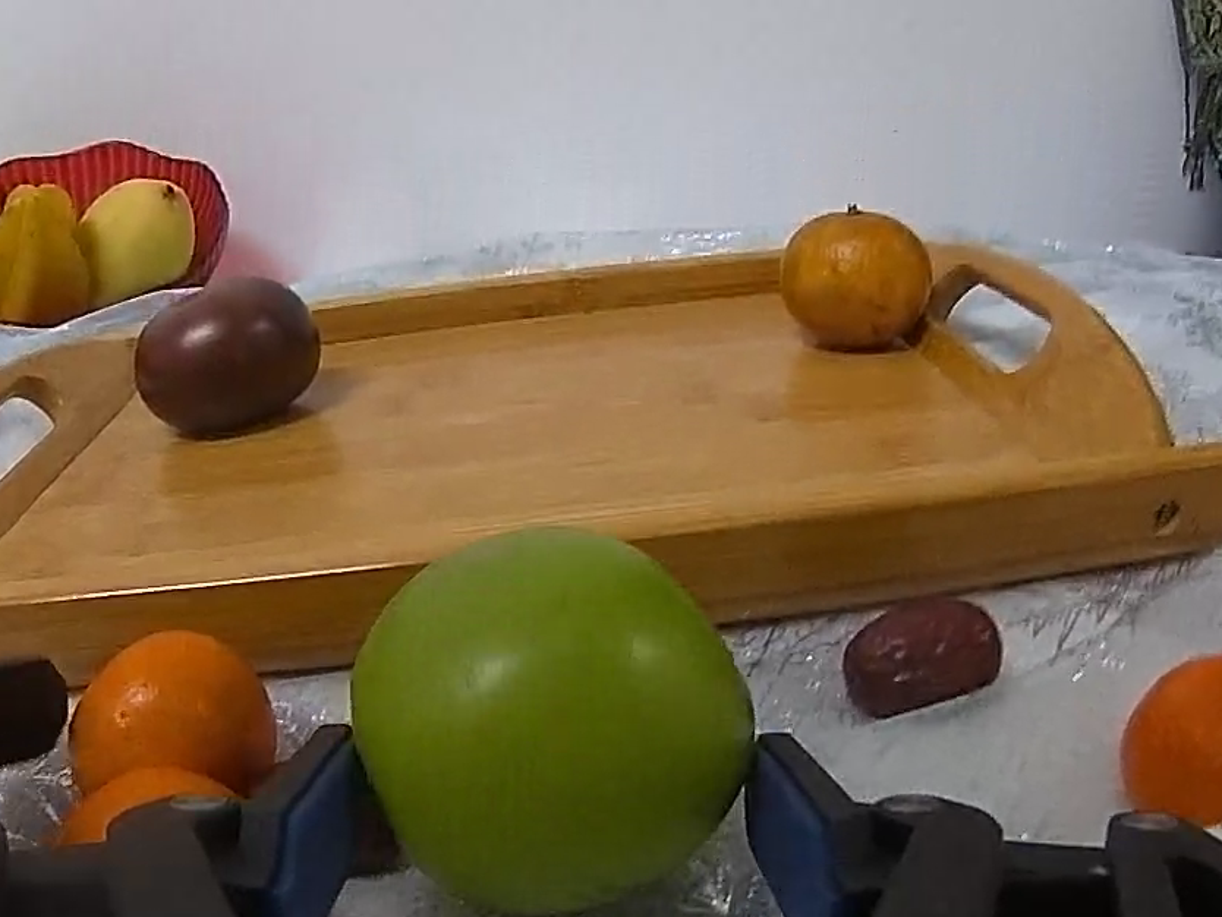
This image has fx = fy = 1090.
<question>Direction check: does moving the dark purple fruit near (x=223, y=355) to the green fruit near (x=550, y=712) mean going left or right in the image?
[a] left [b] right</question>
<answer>[b]</answer>
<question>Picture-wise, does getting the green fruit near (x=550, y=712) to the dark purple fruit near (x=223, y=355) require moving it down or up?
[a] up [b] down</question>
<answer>[a]</answer>
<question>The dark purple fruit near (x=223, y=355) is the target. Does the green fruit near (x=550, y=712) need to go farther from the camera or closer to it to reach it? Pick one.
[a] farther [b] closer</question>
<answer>[a]</answer>
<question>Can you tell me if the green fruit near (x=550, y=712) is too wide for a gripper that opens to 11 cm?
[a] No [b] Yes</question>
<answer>[a]</answer>
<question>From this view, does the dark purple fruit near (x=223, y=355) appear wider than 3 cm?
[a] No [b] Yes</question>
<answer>[b]</answer>
